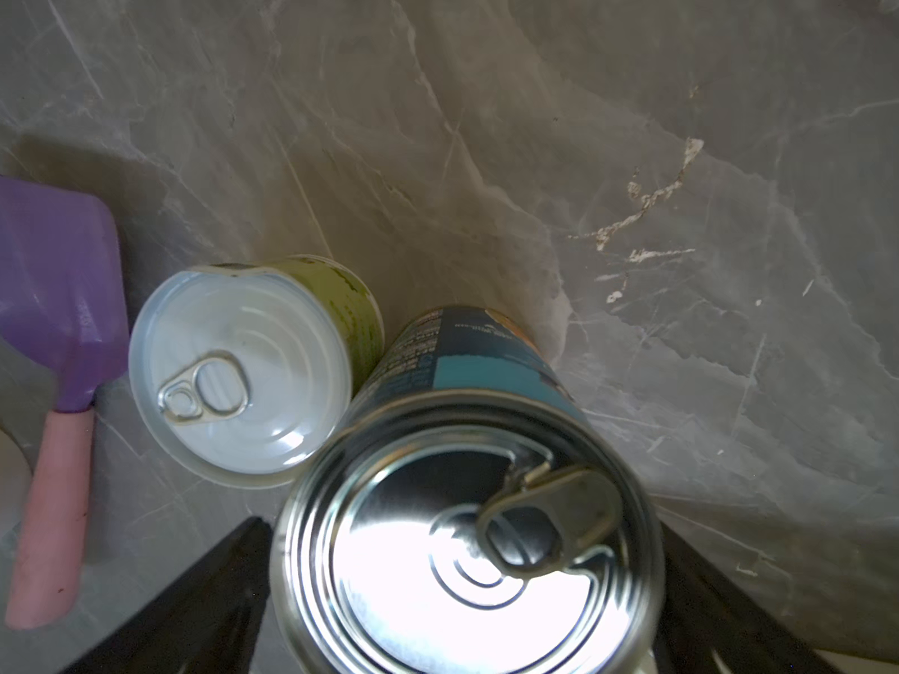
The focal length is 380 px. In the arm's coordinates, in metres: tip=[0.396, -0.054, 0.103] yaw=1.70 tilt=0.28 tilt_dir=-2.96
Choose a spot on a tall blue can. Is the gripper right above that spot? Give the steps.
Tall blue can: at (464, 525)
Where the gripper would land: (446, 539)
Error right in the picture ≈ 0.004 m
Error up in the picture ≈ 0.011 m
Picture right, in the arm's axes = (cos(yaw), sin(yaw)) = (cos(1.70), sin(1.70)) = (-0.129, 0.992)
Picture up, in the arm's axes = (-sin(yaw), cos(yaw)) = (-0.992, -0.129)
Move = error right × picture right + error up × picture up = 0.004 × (-0.129, 0.992) + 0.011 × (-0.992, -0.129) = (-0.011, 0.003) m
Goal = tip + move = (0.396, -0.054) + (-0.011, 0.003) = (0.385, -0.051) m
Distance to move = √((-0.011)² + 0.003²) = 0.011 m
Lined up (within 0.02 m)? 0.011 < 0.02, so yes
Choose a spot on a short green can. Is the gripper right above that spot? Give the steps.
Short green can: at (239, 373)
Where the gripper would land: (446, 539)
Error right in the picture ≈ -0.071 m
Error up in the picture ≈ 0.028 m
Picture right, in the arm's axes = (cos(yaw), sin(yaw)) = (cos(1.70), sin(1.70)) = (-0.129, 0.992)
Picture up, in the arm's axes = (-sin(yaw), cos(yaw)) = (-0.992, -0.129)
Move = error right × picture right + error up × picture up = -0.071 × (-0.129, 0.992) + 0.028 × (-0.992, -0.129) = (-0.019, -0.074) m
Goal = tip + move = (0.396, -0.054) + (-0.019, -0.074) = (0.377, -0.128) m
Distance to move = √((-0.019)² + (-0.074)²) = 0.076 m
Lined up (within 0.02 m)? 0.076 ≥ 0.02, so no
